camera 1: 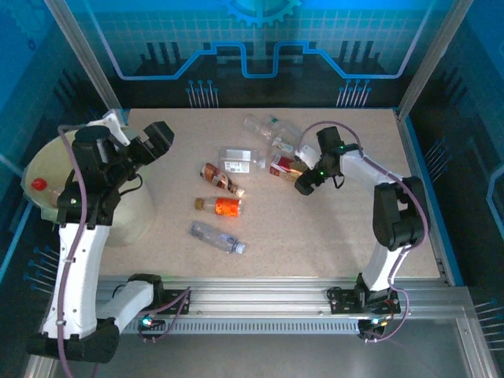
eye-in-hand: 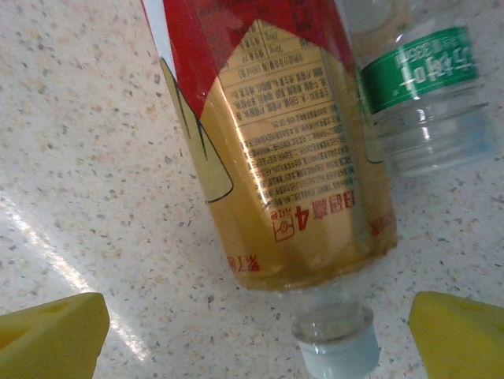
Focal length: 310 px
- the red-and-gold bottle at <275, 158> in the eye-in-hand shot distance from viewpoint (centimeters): 8.9
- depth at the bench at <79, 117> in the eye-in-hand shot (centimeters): 15.0
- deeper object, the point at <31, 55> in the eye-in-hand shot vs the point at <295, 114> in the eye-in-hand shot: point at <31, 55> in the eye-in-hand shot
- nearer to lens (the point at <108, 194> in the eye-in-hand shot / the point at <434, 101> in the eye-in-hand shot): point at <434, 101> in the eye-in-hand shot
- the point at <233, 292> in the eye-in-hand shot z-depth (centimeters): 15.3
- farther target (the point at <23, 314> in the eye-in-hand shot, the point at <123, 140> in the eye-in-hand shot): point at <123, 140> in the eye-in-hand shot
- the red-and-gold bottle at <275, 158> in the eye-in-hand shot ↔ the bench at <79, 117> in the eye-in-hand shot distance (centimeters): 11.3
